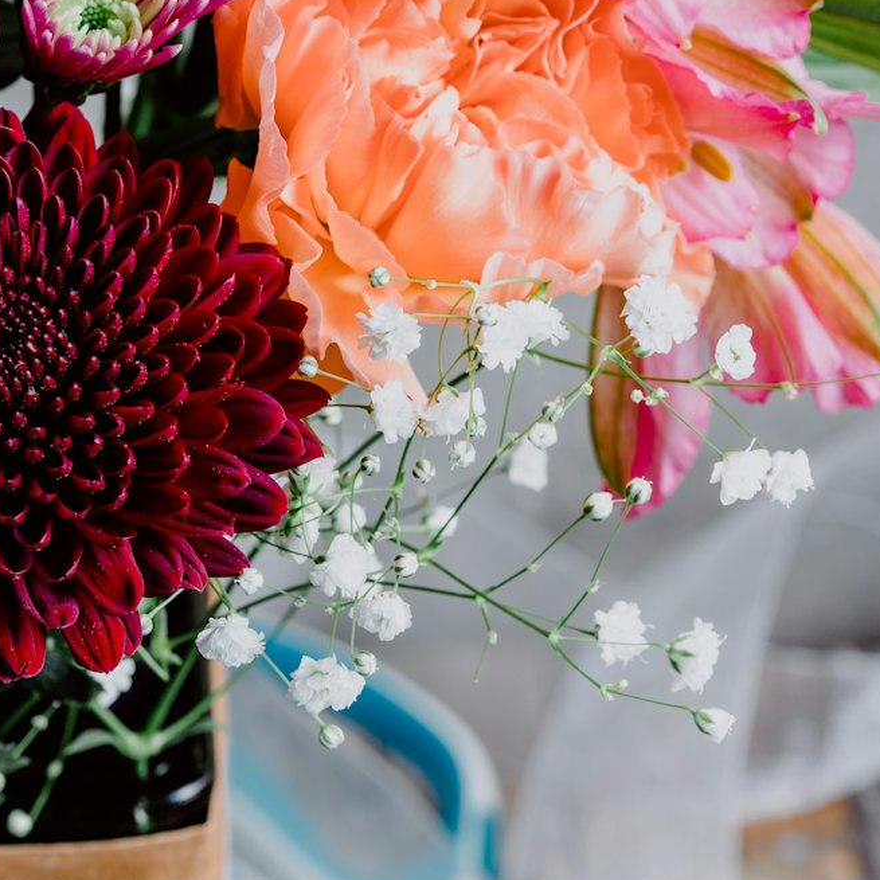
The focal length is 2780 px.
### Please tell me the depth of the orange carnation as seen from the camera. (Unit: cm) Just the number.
35

